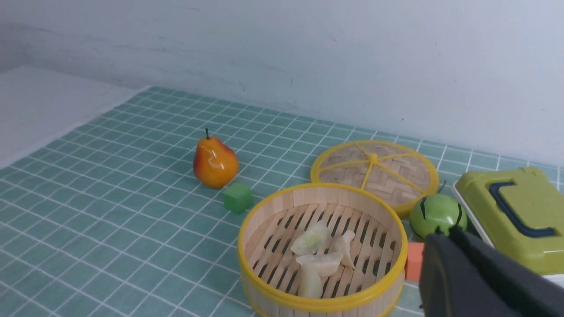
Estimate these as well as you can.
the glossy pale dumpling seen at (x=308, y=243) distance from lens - 54.3cm.
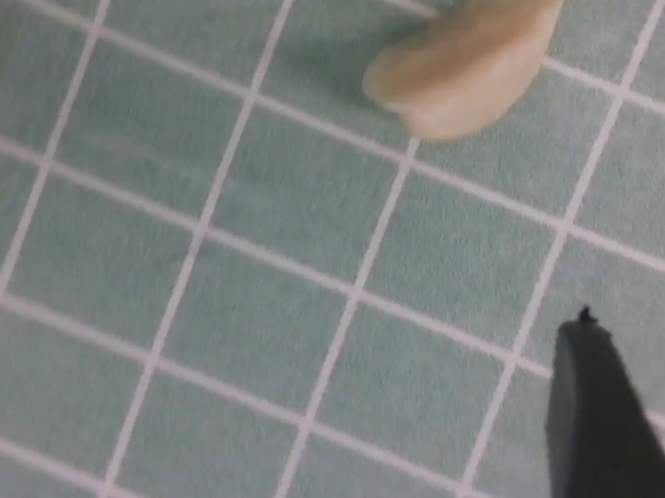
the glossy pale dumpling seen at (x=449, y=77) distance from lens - 21.0cm.
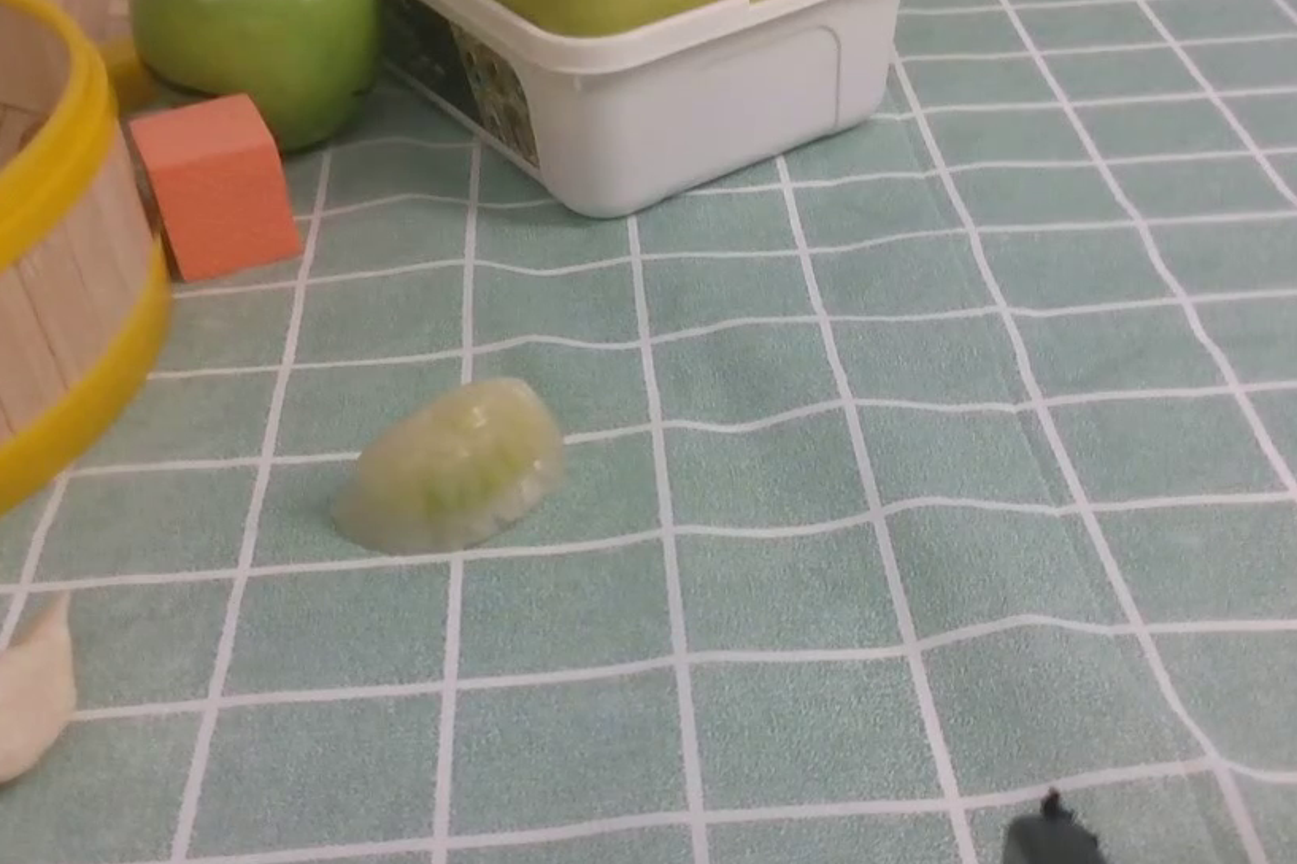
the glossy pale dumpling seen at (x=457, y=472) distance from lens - 31.9cm.
